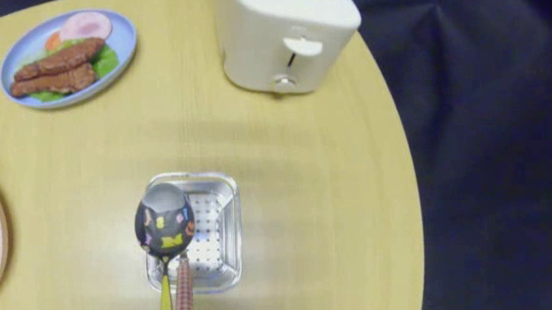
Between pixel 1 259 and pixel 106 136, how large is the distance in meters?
0.211

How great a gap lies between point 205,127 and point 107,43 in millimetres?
215

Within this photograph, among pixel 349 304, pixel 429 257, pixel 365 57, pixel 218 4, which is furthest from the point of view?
pixel 365 57

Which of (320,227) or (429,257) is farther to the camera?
(429,257)

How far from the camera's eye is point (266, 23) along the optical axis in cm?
25.1

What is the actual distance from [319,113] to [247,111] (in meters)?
0.094

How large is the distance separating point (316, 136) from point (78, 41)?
0.355 meters

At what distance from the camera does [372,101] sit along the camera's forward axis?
1.402 ft

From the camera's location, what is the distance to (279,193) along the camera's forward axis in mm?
336

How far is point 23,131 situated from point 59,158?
82 mm

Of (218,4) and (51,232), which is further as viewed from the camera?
(218,4)

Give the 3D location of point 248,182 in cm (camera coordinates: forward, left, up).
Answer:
(33.3, 3.0, -3.5)

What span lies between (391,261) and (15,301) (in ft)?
1.526

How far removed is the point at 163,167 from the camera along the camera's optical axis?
0.321 metres

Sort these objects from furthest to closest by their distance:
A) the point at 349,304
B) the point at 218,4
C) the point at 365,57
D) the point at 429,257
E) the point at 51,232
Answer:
the point at 365,57 > the point at 429,257 > the point at 218,4 > the point at 349,304 > the point at 51,232

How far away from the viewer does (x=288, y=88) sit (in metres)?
0.355

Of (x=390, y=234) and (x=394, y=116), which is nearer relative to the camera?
(x=390, y=234)

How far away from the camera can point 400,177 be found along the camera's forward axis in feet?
1.275

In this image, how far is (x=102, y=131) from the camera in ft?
1.057

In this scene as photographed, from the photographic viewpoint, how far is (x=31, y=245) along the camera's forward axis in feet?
0.798

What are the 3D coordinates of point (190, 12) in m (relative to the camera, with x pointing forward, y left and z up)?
(0.428, 0.107, 0.273)

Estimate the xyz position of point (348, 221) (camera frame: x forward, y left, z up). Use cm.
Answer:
(34.5, -8.8, -8.2)

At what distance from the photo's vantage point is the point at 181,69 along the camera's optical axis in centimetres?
37.9
